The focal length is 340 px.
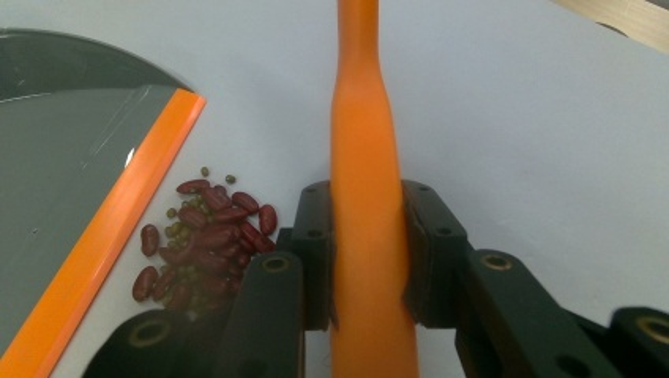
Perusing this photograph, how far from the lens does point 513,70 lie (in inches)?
8.91

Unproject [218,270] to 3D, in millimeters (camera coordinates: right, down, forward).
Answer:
(-50, 36, 149)

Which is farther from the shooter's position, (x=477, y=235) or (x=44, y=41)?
(x=44, y=41)

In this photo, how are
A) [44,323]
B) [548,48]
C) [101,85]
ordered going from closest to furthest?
[44,323]
[101,85]
[548,48]

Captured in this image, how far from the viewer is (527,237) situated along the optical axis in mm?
171

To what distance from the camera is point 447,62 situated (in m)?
0.227

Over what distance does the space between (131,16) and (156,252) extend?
17.7 cm

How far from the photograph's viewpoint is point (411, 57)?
8.96 inches

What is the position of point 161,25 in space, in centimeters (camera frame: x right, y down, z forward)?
(-11.7, -11.0, 23.1)

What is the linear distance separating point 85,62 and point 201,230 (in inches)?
5.47

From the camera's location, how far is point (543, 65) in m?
0.229

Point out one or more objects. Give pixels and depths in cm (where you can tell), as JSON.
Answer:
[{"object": "brush", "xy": [358, 101]}, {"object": "lip", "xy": [119, 229], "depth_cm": 16.1}]

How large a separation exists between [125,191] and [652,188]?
11.05 inches

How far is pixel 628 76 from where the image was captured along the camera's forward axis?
0.228 m

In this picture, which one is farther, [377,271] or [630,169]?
[630,169]

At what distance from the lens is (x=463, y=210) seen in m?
0.176

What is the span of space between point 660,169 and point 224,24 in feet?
0.927

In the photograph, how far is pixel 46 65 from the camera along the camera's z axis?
0.202m
